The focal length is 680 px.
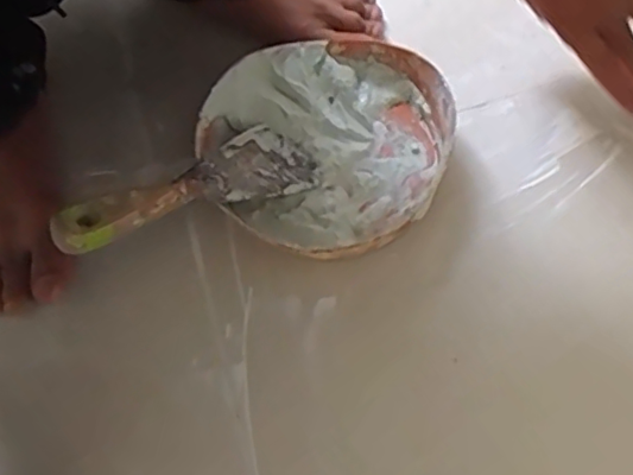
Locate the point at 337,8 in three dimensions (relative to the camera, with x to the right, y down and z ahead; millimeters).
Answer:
(17, -184, 552)

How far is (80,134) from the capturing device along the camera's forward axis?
0.55 metres

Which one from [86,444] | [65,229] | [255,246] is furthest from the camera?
[255,246]

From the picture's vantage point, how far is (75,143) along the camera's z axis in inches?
21.51

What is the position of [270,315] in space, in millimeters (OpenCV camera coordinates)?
(-33, 55, 482)

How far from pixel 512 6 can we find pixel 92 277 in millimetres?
399

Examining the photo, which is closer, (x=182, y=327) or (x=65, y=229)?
(x=65, y=229)

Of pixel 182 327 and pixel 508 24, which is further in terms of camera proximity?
pixel 508 24

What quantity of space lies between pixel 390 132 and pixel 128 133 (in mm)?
212

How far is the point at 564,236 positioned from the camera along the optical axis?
0.49 meters

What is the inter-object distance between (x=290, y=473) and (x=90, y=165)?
285 mm

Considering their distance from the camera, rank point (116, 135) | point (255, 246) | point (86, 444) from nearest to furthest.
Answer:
point (86, 444) → point (255, 246) → point (116, 135)

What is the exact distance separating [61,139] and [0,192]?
0.216ft

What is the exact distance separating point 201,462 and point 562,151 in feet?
1.11

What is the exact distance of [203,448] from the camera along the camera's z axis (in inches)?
17.66

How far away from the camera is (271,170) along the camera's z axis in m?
0.50

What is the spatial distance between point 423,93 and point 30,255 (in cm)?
31.8

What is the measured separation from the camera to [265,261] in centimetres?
49.7

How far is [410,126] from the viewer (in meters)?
0.53

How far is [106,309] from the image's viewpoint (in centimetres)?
48.9

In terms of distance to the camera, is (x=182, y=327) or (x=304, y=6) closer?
(x=182, y=327)

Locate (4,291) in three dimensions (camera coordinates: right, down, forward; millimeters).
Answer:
(-230, 40, 501)

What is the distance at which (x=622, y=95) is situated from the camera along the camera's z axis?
0.47 metres
